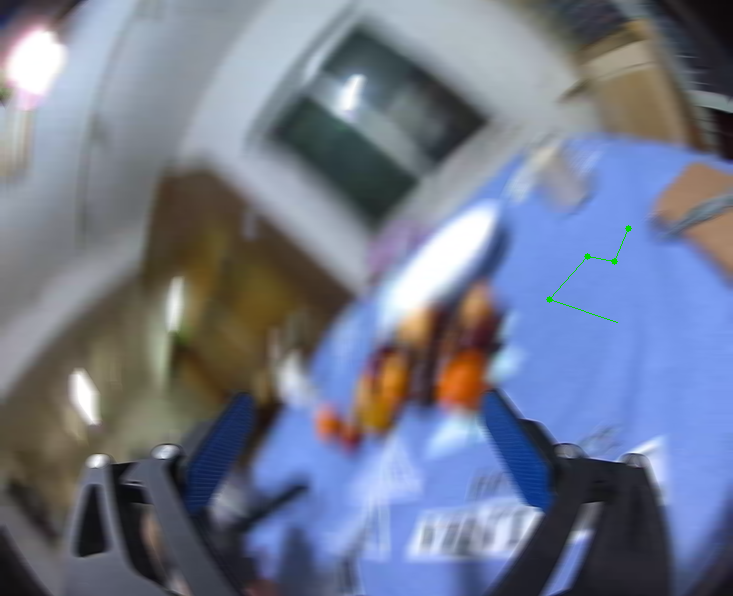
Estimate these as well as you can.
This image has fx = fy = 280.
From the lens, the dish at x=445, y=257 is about 0.490 metres away.
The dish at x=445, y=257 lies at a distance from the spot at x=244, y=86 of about 1.764 metres.
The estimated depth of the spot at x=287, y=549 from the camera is 0.217 metres.
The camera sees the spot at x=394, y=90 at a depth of 1.194 metres.
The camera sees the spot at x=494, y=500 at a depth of 0.125 metres.
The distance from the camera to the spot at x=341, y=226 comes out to 1.623 metres.
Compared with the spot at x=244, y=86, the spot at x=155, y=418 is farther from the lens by 1.316 metres.
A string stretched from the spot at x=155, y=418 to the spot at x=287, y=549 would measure 3.558 metres.
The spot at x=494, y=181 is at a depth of 0.572 metres.
